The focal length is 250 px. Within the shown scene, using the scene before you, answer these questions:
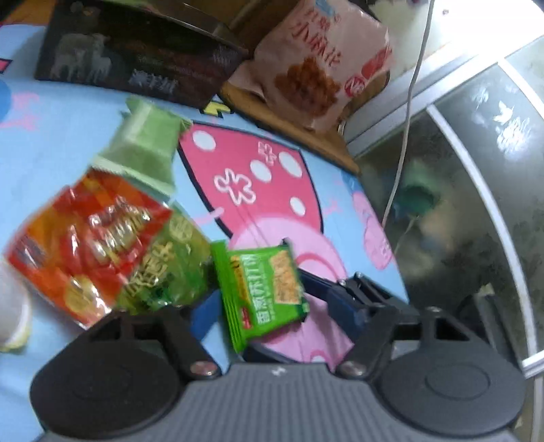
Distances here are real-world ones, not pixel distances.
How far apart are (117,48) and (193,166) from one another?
132mm

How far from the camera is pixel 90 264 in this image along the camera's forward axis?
0.333 feet

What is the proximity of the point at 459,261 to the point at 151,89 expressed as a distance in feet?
2.064

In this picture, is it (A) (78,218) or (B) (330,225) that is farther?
(B) (330,225)

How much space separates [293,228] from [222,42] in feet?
0.643

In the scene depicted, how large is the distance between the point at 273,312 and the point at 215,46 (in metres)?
0.230

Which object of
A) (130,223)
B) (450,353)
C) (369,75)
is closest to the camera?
(450,353)

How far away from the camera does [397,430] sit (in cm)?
3.7

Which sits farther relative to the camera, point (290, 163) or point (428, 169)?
point (428, 169)

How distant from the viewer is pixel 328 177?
37.9 cm

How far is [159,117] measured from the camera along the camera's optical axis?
0.536 feet

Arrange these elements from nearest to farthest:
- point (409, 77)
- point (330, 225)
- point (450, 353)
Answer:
point (450, 353)
point (330, 225)
point (409, 77)

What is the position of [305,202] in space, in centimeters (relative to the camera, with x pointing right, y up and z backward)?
(3.2, 3.6, -29.1)

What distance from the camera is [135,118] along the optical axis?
0.481 feet

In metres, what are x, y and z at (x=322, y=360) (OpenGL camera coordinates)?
(0.038, -0.110, -0.198)

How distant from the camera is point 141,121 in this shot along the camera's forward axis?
0.149 meters

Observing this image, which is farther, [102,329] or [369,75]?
[369,75]

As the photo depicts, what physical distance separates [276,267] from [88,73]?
0.231 meters

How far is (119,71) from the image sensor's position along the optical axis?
15.5 centimetres

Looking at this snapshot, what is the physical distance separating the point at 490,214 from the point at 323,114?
41.4 centimetres

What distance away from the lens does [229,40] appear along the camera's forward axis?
0.182 meters

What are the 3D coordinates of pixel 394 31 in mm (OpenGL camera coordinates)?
(238, 412, -351)

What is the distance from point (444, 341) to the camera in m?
0.063
